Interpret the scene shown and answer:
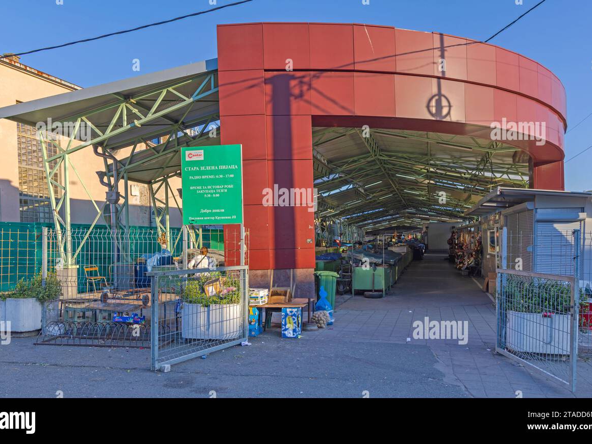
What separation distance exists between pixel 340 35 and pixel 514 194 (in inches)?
215

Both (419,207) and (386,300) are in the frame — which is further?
(419,207)

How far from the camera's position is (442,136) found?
49.7 feet

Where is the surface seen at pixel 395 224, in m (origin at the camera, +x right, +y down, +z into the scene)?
(14.12, 0.40, 66.32)

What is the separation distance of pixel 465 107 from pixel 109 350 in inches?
371

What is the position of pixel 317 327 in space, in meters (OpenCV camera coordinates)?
(0.43, 2.11, 9.37)

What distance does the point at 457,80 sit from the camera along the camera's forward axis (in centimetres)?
1129

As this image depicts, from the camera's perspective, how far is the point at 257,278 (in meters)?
10.4

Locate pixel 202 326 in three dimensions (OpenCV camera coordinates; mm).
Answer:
(-1532, 1714, 7609)

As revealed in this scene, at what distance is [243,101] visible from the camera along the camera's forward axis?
1052 cm

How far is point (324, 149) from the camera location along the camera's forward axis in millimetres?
16703

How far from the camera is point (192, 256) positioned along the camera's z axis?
13.2m

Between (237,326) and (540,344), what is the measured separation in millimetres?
4599

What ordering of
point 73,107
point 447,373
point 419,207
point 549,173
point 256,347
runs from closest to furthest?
point 447,373 → point 256,347 → point 73,107 → point 549,173 → point 419,207

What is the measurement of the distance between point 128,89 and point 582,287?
10.4 meters

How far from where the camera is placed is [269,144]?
414 inches

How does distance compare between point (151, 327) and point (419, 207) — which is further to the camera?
point (419, 207)

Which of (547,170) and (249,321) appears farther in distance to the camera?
(547,170)

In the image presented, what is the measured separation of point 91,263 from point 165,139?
427 inches

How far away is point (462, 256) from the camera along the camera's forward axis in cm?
2746

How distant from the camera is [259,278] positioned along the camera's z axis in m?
10.4

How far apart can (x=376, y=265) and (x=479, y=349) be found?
9.93m

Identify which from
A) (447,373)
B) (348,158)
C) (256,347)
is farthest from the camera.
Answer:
(348,158)
